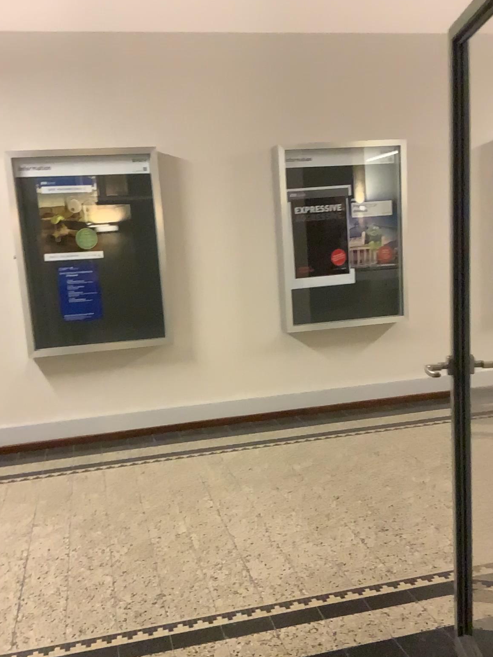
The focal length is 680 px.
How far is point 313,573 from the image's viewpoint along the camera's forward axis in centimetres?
302

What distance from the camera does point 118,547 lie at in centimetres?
339

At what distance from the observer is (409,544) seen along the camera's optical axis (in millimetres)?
3249

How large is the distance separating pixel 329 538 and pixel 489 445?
932mm

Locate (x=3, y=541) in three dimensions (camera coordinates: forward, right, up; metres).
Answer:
(3.53, -1.27, -1.11)

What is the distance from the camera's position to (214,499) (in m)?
3.97

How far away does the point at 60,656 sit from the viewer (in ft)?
8.20

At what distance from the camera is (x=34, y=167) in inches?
198

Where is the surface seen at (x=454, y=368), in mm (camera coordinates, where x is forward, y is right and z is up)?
(2249, 690, -133)

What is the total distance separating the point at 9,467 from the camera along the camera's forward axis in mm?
4723

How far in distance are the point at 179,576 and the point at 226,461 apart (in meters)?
1.61

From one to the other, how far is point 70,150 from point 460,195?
3615mm

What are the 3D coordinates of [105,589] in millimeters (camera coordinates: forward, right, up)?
(2968, -619, -1145)

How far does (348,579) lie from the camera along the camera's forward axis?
294 cm

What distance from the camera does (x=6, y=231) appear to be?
4.97 m
